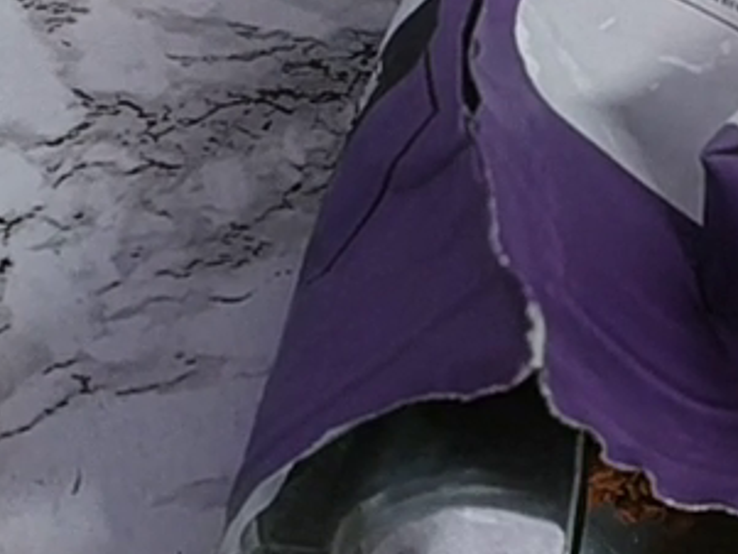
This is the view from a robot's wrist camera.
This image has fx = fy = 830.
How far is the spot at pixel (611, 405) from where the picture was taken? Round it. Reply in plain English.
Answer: Along the camera's viewing axis, the spot at pixel (611, 405) is 8 cm out.
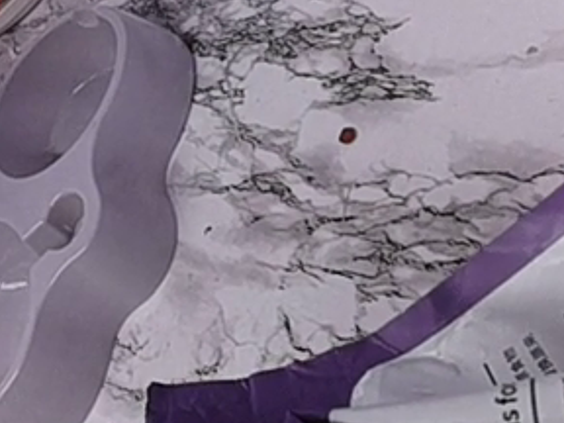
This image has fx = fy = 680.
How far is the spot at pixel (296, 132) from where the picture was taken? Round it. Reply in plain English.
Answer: Along the camera's viewing axis, the spot at pixel (296, 132) is 37 cm out.
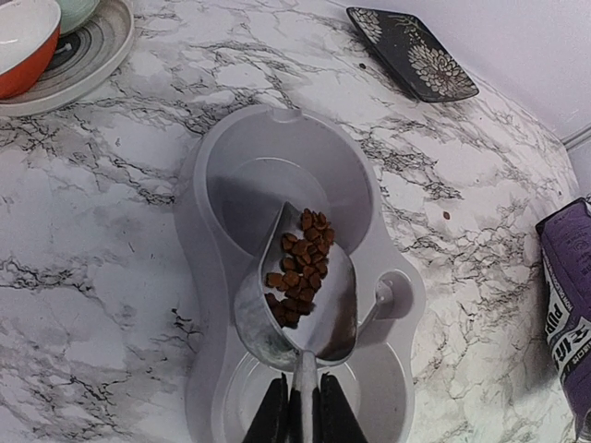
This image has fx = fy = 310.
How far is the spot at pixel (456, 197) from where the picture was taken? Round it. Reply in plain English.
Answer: Along the camera's viewing axis, the spot at pixel (456, 197) is 35 cm out.
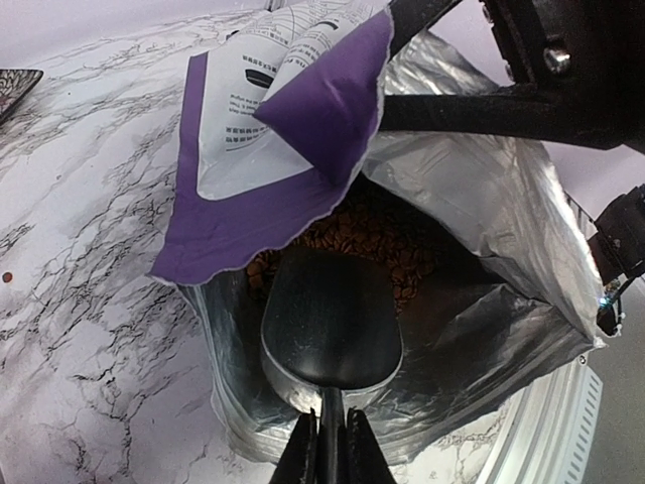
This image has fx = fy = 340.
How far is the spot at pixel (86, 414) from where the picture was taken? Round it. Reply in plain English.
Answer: Along the camera's viewing axis, the spot at pixel (86, 414) is 15 cm out.
